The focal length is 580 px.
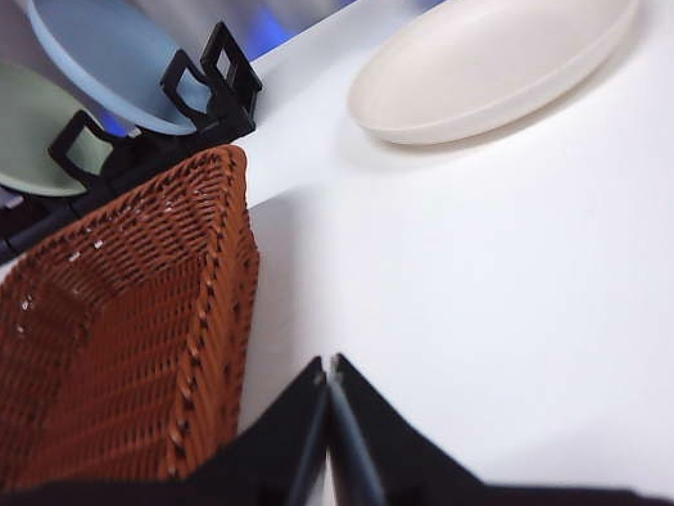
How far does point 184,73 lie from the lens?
62.0 cm

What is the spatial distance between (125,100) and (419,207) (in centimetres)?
31.3

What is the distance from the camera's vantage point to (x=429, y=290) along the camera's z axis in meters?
0.282

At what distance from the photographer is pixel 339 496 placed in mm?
110

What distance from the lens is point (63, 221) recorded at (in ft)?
2.039

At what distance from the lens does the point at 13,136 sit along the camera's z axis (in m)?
0.615

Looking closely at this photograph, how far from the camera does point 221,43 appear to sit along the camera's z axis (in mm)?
586

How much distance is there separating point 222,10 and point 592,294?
0.651 meters

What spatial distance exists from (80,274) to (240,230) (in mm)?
145

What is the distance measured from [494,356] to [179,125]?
16.62 inches

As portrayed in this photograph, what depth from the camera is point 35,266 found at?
401 millimetres

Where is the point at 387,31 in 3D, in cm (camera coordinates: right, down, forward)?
(5.0, -22.3, 58.7)

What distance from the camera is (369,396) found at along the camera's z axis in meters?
0.107

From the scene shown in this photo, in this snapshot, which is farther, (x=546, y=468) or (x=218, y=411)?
(x=218, y=411)

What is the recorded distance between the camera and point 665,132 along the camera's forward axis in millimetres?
283

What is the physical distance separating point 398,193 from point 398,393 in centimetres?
15.0

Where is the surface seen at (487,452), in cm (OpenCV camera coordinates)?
(5.4, 7.2, 20.9)

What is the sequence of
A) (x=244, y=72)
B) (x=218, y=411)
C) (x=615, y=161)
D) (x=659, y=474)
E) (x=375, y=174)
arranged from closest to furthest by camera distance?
1. (x=659, y=474)
2. (x=218, y=411)
3. (x=615, y=161)
4. (x=375, y=174)
5. (x=244, y=72)

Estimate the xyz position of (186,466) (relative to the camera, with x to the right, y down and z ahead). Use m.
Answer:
(-0.055, 0.079, 0.212)

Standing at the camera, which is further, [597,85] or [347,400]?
[597,85]

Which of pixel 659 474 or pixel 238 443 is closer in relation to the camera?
pixel 238 443

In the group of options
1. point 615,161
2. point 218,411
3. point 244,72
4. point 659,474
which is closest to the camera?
point 659,474

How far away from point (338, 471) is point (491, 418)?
122mm
